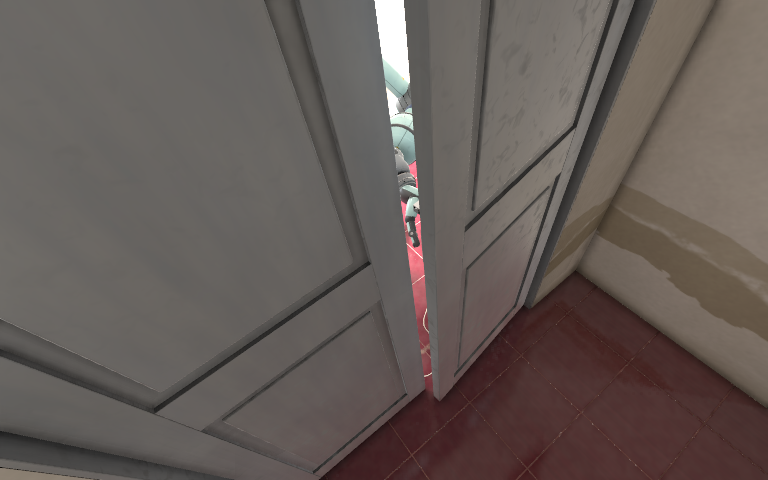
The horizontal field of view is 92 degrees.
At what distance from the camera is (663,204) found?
123.1cm

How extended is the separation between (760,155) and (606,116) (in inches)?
17.59

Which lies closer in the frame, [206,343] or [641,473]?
[206,343]

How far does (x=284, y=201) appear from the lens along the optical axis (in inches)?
19.19

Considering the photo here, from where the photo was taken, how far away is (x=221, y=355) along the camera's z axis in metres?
0.609

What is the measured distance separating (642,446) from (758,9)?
1344 millimetres

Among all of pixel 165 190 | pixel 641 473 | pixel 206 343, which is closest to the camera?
pixel 165 190

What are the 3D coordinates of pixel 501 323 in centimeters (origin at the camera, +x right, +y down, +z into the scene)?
(49.1, 34.9, 154.2)

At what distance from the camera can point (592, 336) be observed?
5.155 feet

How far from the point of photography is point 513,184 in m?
0.778

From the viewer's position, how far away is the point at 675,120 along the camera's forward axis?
1.063 meters

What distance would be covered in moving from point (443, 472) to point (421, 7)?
1.468 meters

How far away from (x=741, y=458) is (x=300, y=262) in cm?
167.1

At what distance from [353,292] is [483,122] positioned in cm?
38.8

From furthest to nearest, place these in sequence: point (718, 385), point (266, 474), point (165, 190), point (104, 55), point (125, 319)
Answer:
point (718, 385)
point (266, 474)
point (125, 319)
point (165, 190)
point (104, 55)

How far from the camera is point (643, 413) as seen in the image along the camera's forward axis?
1377mm

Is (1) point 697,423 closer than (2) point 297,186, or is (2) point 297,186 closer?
(2) point 297,186

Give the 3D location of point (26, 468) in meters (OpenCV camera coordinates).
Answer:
(-0.432, 0.276, 0.447)

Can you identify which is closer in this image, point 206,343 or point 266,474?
point 206,343

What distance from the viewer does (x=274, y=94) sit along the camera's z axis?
1.287 feet

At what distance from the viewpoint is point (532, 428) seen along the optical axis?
4.571ft

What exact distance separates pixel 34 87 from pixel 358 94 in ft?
0.973

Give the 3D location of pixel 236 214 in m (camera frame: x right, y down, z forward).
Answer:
(-0.181, -0.031, 0.454)
